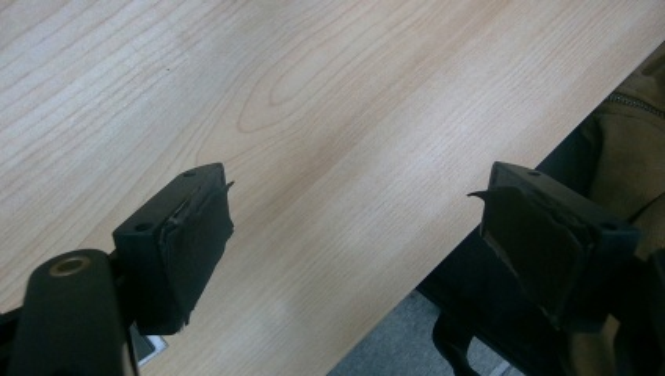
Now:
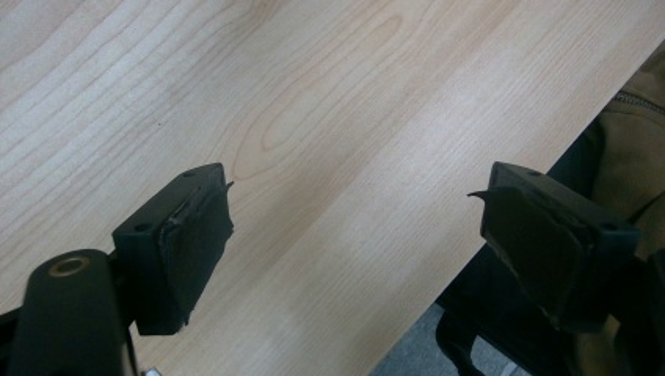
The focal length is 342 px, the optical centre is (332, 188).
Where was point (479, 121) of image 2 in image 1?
[487, 94]
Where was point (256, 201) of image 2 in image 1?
[260, 155]
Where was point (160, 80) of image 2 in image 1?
[172, 25]
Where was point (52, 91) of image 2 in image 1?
[62, 27]
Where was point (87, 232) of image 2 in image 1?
[87, 173]
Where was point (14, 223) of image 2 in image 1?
[14, 157]
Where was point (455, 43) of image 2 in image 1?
[469, 14]
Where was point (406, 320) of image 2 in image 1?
[403, 288]
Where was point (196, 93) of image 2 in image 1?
[208, 41]
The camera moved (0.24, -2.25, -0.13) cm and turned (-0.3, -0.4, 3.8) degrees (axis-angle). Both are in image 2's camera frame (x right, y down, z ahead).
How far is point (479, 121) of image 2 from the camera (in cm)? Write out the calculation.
In image 1: (487, 94)
Lens distortion: small
With the camera's turn undone = (487, 94) rotated by (0.3, 0.4, -3.8) degrees = (483, 82)
Shift in y = 82 - 121 = -39 px
Pixels from centre = 82 - 188 = -106 px
Depth = (focal length × move down - pixels from centre × move ahead) / shift = (342 × (-2.25) - (-106) × (-0.13)) / (-39) = (-769.5 - 13.78) / (-39) = -783.28 / (-39) = 20.1 cm
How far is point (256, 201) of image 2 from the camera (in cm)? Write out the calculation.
In image 1: (260, 155)
Lens distortion: small
With the camera's turn undone = (260, 155) rotated by (0.3, 0.4, -3.8) degrees = (260, 158)
Shift in y = 158 - 201 = -43 px
Pixels from centre = 158 - 188 = -30 px
Depth = (focal length × move down - pixels from centre × move ahead) / shift = (342 × (-2.25) - (-30) × (-0.13)) / (-43) = (-769.5 - 3.9) / (-43) = -773.4 / (-43) = 18.0 cm
